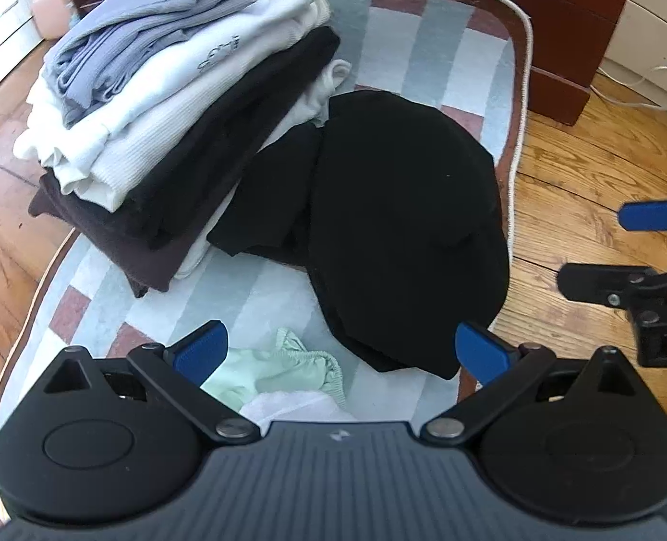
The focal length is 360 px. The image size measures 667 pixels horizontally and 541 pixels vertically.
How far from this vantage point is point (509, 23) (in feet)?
1.122

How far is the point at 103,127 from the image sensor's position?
0.215m

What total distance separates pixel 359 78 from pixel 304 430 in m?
0.475

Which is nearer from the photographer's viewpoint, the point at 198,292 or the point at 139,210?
the point at 139,210

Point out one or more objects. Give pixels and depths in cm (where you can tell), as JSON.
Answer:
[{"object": "folded black garment", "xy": [401, 223]}, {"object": "pale green garment", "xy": [286, 371], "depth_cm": 30.2}, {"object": "wooden floor", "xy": [588, 175], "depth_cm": 43.2}, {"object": "rug", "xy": [444, 50], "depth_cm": 38.9}]

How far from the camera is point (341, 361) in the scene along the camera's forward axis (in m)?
0.332

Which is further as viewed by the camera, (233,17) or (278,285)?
(278,285)

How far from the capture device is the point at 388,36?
1.275 feet

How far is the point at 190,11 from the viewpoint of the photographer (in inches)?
8.70

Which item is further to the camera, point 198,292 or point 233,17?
point 198,292

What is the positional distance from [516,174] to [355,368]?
1.071 feet

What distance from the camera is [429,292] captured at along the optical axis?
278mm

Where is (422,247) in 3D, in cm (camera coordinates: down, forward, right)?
(-1.8, 27.8, 7.0)

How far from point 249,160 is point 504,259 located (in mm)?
270

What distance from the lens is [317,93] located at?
0.406m

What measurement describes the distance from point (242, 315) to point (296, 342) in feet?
0.215

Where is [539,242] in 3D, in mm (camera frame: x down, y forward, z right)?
(-32, 384, 249)

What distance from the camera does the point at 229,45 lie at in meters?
0.261
